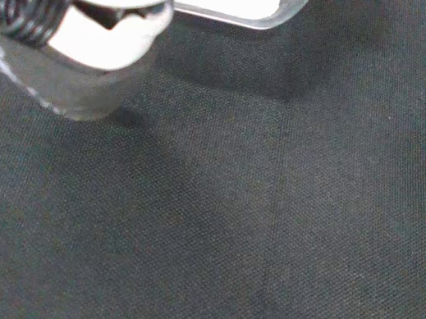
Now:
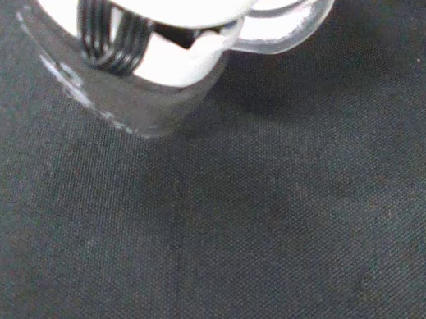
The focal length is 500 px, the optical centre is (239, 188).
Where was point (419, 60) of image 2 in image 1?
out of view
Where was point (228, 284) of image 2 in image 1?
out of view
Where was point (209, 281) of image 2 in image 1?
out of view
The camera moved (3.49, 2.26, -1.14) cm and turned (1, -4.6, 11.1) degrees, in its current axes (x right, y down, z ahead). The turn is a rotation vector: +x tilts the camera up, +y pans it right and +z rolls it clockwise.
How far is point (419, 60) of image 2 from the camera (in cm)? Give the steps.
In image 1: out of view, so can't triangulate
Depth by eye ≈ 14.9 cm
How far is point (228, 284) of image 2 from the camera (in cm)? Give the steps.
In image 1: out of view, so can't triangulate
Depth by eye ≈ 11.9 cm
